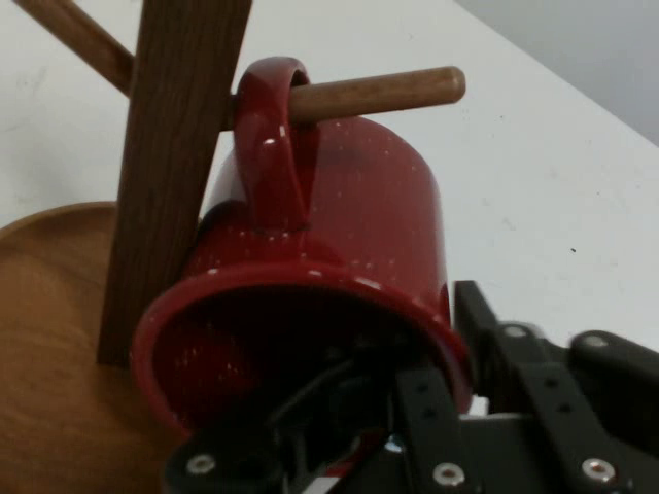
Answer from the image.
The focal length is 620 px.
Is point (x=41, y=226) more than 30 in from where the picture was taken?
Nope
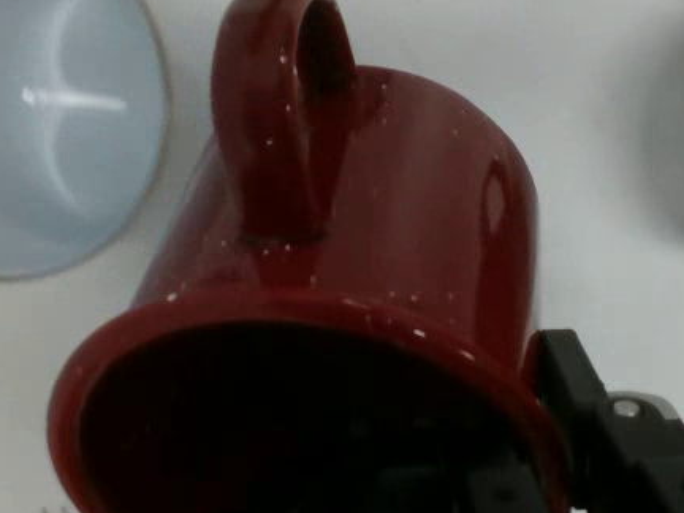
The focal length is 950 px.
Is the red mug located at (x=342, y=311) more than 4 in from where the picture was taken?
Yep
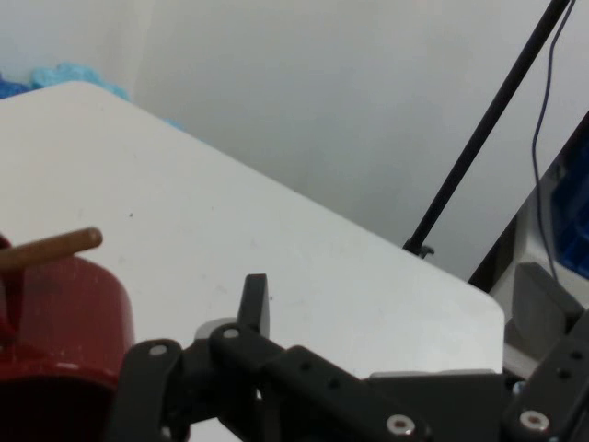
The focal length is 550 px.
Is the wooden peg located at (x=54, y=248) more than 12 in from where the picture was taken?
Nope
